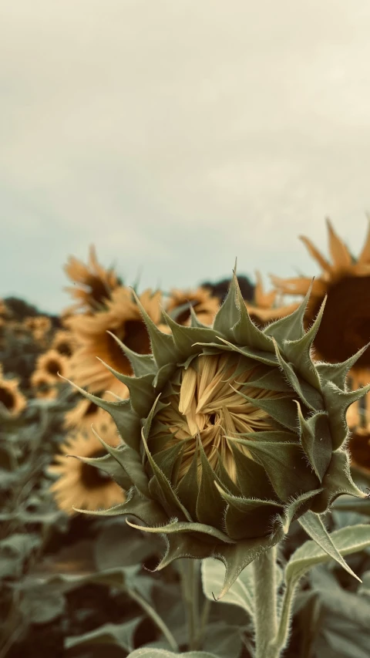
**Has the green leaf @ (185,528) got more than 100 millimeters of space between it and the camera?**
Yes.

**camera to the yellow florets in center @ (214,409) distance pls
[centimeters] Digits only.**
28.3

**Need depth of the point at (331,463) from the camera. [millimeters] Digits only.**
281

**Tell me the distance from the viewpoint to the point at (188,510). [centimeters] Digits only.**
28.0

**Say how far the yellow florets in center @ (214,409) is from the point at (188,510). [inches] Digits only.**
1.3

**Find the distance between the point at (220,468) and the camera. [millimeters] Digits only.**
274

